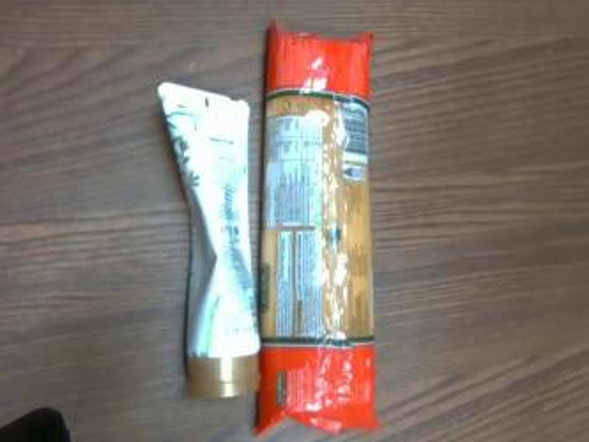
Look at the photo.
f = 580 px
Question: I want to know how far pixel 436,419 is from the camera.
Answer: about 443 mm

Question: Give me the depth of pixel 372,167.
Answer: about 466 mm

Question: Give me the range from the camera to pixel 299,340.
Answer: about 400 mm

Question: How far does the camera sit from pixel 582,289?
Answer: about 485 mm

Question: Which of the two, pixel 335,30 or pixel 36,366, is further from the camera?
Answer: pixel 335,30

Question: What is the depth value of pixel 20,96?
Answer: about 426 mm

